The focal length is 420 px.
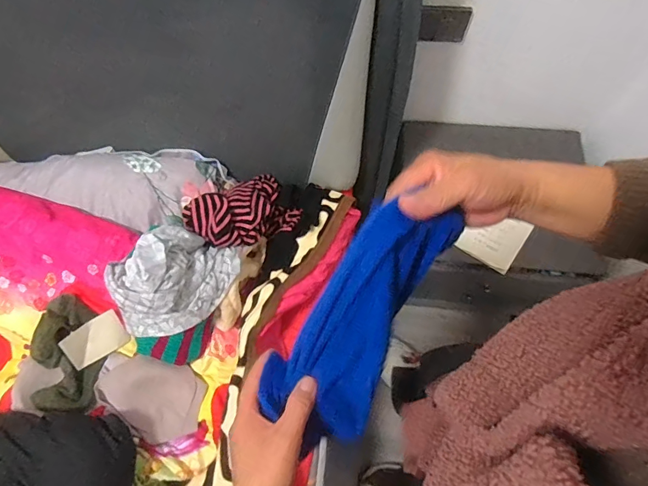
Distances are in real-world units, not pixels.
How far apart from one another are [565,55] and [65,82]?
1.129 meters

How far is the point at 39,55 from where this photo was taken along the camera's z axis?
0.766 meters

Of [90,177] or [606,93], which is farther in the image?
[606,93]

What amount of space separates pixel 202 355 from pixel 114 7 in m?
0.662

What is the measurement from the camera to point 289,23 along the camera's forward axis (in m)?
0.678

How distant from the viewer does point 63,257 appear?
2.641 feet

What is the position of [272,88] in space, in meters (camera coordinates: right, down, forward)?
(-0.097, -0.286, 0.780)

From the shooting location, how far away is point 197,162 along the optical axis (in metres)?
0.933

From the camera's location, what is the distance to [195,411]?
818 millimetres

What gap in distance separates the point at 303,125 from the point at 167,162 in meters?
0.322

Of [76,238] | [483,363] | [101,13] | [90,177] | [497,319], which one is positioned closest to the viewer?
[483,363]

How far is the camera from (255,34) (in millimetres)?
698

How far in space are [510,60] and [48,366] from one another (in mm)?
1278

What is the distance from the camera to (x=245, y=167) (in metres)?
0.946

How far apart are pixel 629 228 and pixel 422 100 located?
2.783 ft

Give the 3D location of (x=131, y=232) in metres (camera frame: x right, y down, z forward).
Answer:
(-0.399, -0.022, 0.847)

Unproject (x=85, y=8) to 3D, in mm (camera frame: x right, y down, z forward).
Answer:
(-412, -404, 701)

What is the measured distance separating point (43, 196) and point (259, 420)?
30.66 inches

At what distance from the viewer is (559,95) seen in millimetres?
1135

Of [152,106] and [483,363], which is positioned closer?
[483,363]

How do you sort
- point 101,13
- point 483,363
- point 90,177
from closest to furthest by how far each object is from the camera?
point 483,363 < point 101,13 < point 90,177

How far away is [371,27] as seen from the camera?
0.751 m

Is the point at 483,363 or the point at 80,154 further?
the point at 80,154
